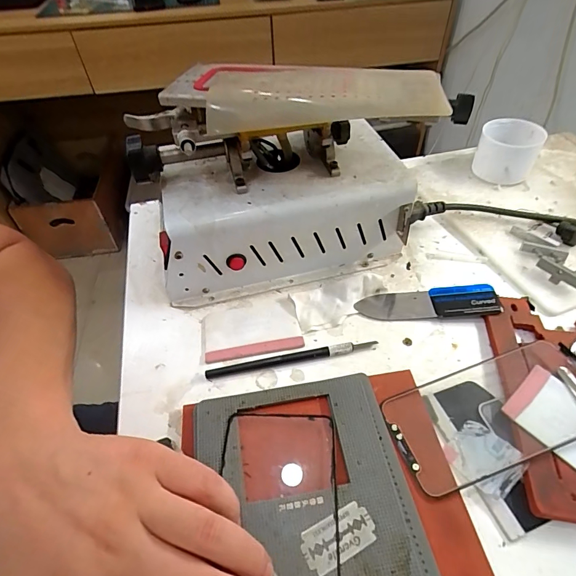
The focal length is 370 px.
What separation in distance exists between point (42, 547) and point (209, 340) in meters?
0.170

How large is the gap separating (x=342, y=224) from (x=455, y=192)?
0.176 m

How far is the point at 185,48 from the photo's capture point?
905 millimetres

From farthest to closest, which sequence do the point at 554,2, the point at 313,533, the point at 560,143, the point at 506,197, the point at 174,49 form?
the point at 174,49
the point at 554,2
the point at 560,143
the point at 506,197
the point at 313,533

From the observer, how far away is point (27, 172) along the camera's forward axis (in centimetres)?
132.2

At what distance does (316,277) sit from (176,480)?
0.215 meters

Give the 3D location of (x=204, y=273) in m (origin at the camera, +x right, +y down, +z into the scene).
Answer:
(-0.073, -0.013, 0.328)

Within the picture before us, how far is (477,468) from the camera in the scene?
237 millimetres

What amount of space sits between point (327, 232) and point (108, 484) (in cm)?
23.9

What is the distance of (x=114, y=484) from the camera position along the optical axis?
0.184m

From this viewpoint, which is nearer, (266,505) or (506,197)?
(266,505)

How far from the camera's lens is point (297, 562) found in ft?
0.671

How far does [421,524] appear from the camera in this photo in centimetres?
21.6

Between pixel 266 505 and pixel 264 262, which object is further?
pixel 264 262

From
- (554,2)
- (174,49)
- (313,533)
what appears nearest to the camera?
(313,533)

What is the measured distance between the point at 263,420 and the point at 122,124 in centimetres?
166.6

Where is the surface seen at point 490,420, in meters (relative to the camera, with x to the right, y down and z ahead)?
(0.141, 0.092, 0.261)

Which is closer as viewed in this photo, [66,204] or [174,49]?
[174,49]

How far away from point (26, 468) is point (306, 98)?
28.5 cm

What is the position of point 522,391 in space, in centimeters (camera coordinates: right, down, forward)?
(16.2, 7.2, 25.9)

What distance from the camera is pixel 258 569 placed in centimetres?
18.4

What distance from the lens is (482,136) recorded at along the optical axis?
43.0 cm

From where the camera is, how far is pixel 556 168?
0.455 metres
